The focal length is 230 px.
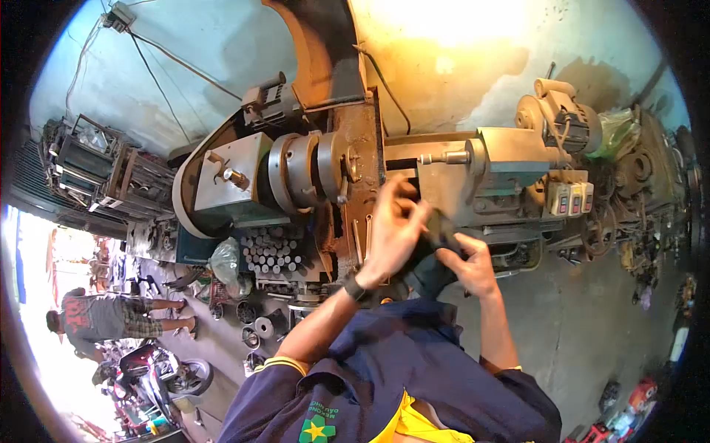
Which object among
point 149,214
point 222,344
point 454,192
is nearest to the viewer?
point 454,192

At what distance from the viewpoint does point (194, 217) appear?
497mm

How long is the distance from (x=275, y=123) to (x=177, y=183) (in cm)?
36.3

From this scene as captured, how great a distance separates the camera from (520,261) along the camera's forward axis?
1014 mm

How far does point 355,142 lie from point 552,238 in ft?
4.07

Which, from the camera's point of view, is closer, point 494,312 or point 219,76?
point 494,312

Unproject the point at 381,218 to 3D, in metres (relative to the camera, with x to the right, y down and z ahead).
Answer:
(0.032, -0.006, 0.307)

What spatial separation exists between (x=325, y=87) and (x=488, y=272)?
589 mm

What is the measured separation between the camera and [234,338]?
5.244 ft

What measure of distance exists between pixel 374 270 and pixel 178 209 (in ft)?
1.71

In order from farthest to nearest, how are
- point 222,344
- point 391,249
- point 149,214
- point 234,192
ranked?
point 222,344
point 149,214
point 234,192
point 391,249

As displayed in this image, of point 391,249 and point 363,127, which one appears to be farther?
point 363,127

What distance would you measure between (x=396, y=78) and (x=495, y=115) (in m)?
0.60

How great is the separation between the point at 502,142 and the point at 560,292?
55.81 inches

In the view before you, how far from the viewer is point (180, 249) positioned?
2.706ft

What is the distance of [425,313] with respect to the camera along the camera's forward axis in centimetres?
46.5

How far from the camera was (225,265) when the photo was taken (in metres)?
0.98

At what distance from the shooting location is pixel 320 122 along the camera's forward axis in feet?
2.15

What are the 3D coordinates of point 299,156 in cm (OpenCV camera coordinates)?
(-11.2, -13.0, 41.7)

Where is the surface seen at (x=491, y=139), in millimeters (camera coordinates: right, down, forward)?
(259, -162, 362)

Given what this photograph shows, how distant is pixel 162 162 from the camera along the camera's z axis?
4.441 ft

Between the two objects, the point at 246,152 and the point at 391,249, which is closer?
the point at 391,249

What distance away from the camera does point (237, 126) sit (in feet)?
2.17
